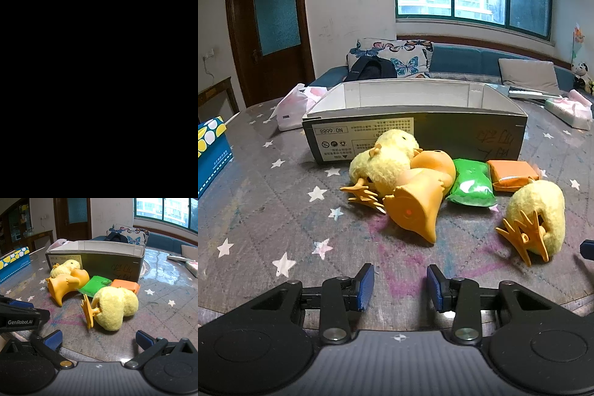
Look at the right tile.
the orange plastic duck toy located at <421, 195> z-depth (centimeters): 17.0
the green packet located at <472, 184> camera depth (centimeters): 21.4
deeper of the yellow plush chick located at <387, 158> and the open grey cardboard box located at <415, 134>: open grey cardboard box
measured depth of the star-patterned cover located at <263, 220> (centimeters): 22.5
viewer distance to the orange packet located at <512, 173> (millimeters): 229
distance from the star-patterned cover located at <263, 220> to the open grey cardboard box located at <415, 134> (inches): 7.9
